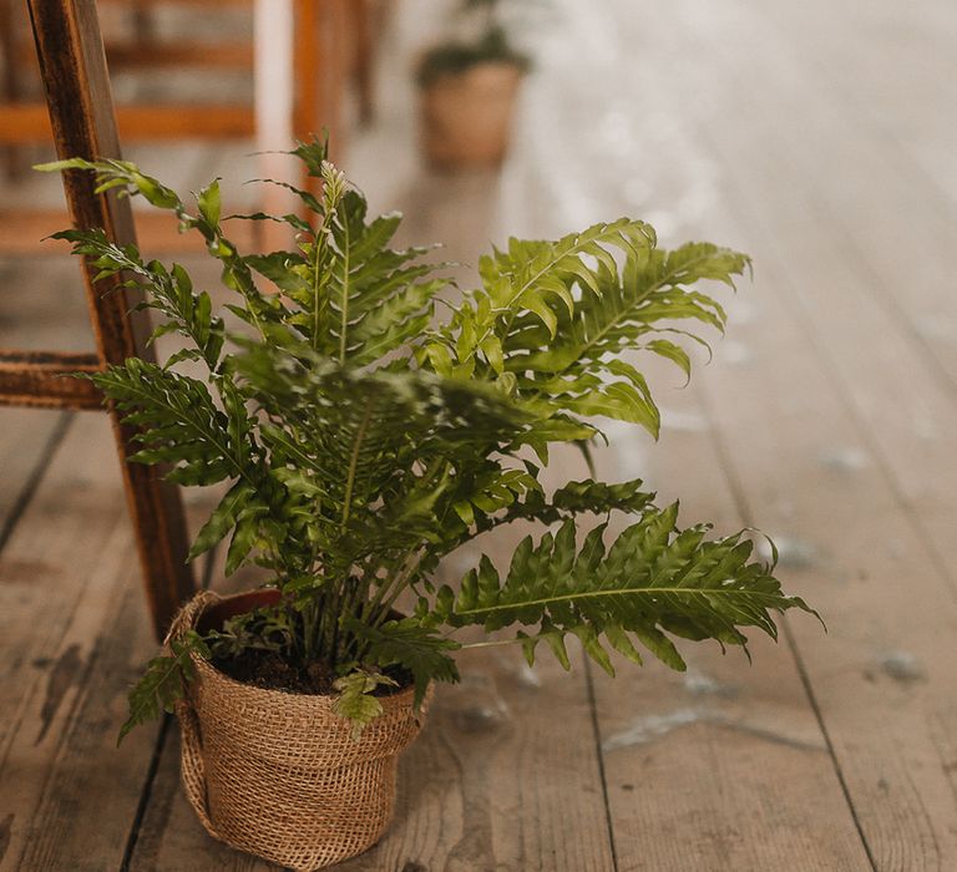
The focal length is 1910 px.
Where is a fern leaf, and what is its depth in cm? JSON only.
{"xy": [624, 587], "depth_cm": 106.7}
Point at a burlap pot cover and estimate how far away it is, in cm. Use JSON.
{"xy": [288, 766], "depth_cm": 106.8}
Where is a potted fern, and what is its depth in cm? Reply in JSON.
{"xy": [401, 492], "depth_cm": 106.9}
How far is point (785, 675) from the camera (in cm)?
133.0
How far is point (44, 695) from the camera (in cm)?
126.4
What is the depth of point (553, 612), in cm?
106.8
